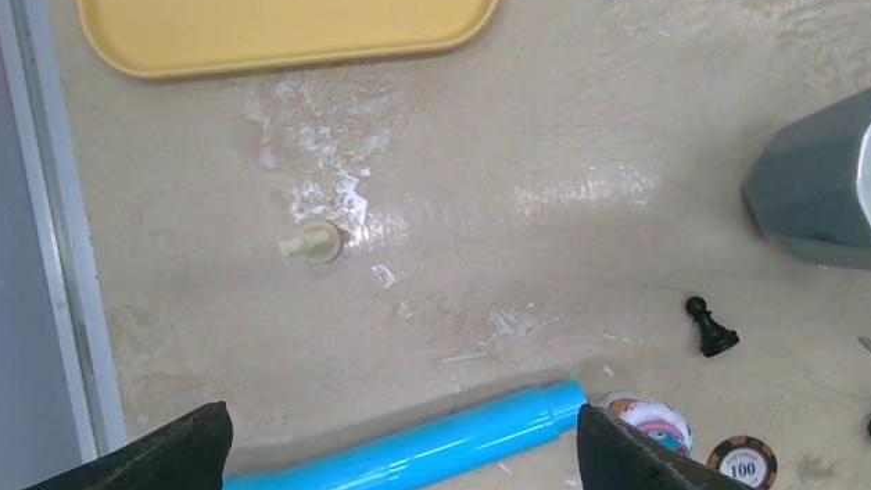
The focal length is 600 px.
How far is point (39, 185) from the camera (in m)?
0.35
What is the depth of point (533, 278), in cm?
33.4
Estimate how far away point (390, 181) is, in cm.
32.9
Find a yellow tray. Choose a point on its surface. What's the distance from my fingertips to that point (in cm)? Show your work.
Where the fingertips would meet: at (403, 417), depth: about 14.8 cm
Yellow tray: at (169, 28), depth: about 31.8 cm
Forward = object depth - fingertip depth = 31.8 - 14.8 = 17.0 cm
Right of the fingertips: about -13.5 cm
Down from the fingertips: about -18.1 cm
Distance = sqrt(forward^2 + right^2 + down^2) = sqrt(17.0^2 + (-13.5)^2 + (-18.1)^2) = 28.3 cm
